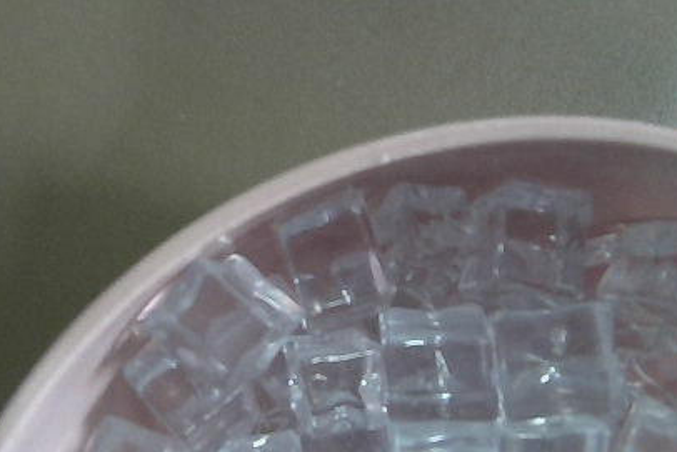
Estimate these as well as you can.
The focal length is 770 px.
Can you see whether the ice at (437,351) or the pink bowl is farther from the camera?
ice
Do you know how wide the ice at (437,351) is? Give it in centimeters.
2.3
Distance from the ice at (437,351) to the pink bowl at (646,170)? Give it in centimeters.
5.7
